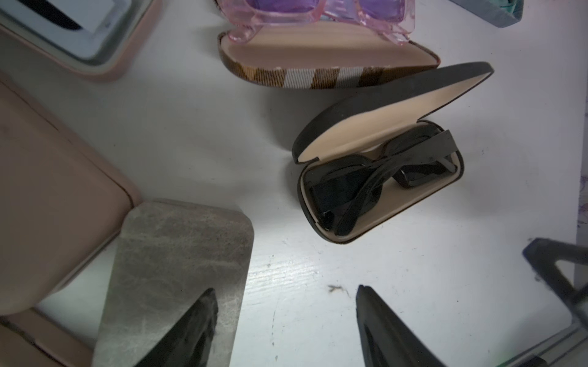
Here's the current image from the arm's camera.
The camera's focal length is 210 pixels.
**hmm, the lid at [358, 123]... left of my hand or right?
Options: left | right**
right

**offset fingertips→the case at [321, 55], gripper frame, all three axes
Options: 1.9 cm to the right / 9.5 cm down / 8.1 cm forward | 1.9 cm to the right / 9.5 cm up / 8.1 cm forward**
1.9 cm to the right / 9.5 cm up / 8.1 cm forward

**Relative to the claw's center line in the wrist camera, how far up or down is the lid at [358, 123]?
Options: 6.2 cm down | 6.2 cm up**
6.2 cm up

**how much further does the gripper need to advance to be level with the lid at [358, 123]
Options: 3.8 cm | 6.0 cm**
6.0 cm

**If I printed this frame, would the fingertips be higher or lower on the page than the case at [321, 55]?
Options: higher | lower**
lower

